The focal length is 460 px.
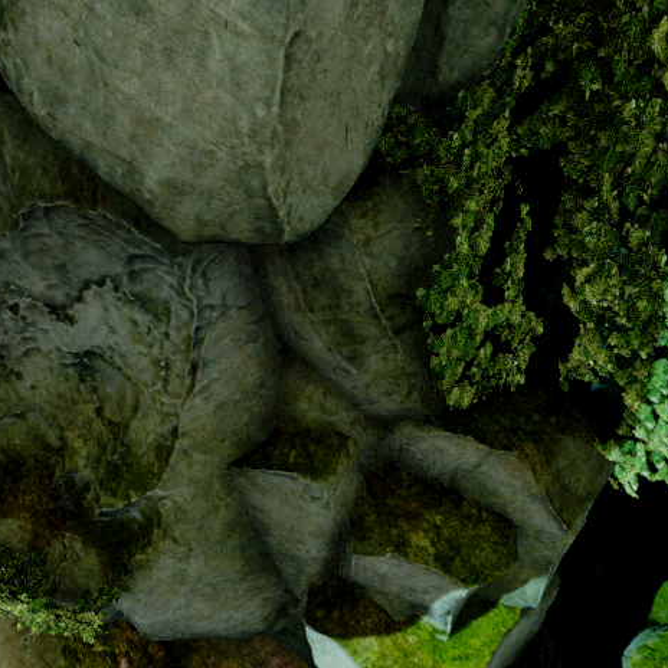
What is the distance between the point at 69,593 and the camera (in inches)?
208

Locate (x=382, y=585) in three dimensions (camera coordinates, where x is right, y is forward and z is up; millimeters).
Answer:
(527, 5397, -2821)

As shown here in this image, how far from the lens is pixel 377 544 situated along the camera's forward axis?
199 inches

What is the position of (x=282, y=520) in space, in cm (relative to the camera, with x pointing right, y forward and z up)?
(-60, 533, -210)

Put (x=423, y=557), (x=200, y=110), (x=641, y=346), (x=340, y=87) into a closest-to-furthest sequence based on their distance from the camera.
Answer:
(x=200, y=110)
(x=340, y=87)
(x=641, y=346)
(x=423, y=557)

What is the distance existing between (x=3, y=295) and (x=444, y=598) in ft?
18.1

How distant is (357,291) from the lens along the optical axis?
4.34 metres

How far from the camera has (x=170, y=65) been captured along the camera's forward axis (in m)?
2.48

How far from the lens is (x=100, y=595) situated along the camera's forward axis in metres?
5.05

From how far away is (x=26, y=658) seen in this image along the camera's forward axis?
248 inches

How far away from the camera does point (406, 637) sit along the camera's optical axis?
537 cm

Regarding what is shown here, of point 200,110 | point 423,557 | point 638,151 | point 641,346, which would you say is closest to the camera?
point 200,110

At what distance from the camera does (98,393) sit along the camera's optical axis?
5.15 meters

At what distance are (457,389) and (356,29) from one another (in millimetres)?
3486

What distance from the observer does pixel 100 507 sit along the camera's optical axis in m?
5.25

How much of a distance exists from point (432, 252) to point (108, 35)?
11.0 feet

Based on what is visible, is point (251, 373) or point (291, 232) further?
point (251, 373)

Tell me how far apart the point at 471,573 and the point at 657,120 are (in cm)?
435

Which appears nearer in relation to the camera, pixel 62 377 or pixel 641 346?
pixel 641 346

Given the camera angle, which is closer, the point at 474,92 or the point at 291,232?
the point at 291,232

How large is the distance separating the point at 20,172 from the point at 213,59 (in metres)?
2.13

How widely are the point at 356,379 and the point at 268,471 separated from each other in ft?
4.68

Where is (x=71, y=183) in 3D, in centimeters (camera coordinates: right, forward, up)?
(-207, 346, 119)
